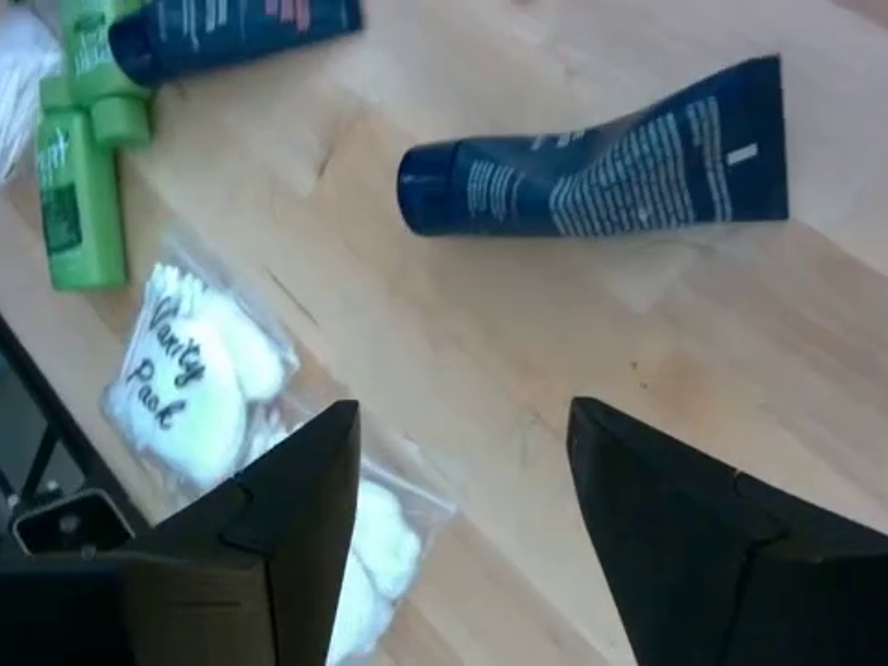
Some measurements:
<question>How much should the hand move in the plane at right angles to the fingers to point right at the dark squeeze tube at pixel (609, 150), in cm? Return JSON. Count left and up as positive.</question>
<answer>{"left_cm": -3.5, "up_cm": 4.6}</answer>
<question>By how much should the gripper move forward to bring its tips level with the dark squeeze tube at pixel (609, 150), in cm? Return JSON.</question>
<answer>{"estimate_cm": 5.7}</answer>
